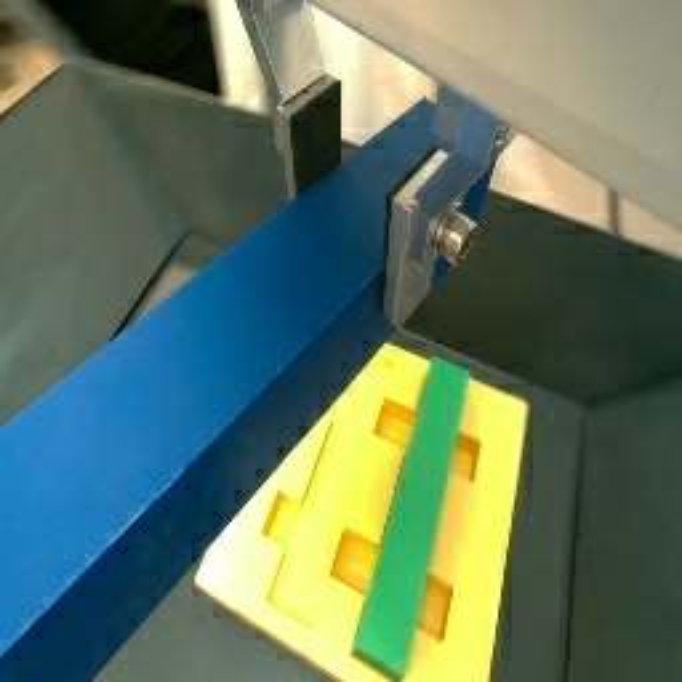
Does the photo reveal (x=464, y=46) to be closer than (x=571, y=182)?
Yes

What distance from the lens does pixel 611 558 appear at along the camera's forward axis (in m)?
0.359

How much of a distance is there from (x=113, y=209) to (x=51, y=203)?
6.6 cm

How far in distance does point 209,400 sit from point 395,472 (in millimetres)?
292

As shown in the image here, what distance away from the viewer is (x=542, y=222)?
1.259 ft

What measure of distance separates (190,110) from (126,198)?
0.433 feet

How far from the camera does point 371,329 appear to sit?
0.473 ft

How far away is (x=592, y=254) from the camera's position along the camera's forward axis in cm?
37.8

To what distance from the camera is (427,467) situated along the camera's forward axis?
0.346 metres

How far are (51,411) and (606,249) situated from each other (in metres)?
0.421

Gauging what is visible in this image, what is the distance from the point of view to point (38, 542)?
87mm

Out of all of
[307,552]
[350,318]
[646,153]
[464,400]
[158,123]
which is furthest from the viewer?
[158,123]

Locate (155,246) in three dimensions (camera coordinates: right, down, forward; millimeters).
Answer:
(-238, -95, 555)

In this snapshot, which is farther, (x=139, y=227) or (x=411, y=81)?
(x=139, y=227)

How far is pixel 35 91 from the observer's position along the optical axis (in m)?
0.491

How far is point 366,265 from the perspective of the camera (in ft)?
0.437

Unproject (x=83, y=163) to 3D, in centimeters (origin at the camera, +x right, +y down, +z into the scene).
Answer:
(-31.0, -16.5, 51.2)

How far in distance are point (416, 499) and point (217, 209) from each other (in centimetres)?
37.7

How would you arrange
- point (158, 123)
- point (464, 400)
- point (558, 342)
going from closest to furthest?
1. point (464, 400)
2. point (558, 342)
3. point (158, 123)

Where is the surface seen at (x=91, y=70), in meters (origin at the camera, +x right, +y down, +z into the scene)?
(-0.298, -0.250, 0.507)

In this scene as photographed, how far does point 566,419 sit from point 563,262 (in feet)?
0.454

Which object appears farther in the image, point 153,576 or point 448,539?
point 448,539

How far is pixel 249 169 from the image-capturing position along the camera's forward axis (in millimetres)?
493
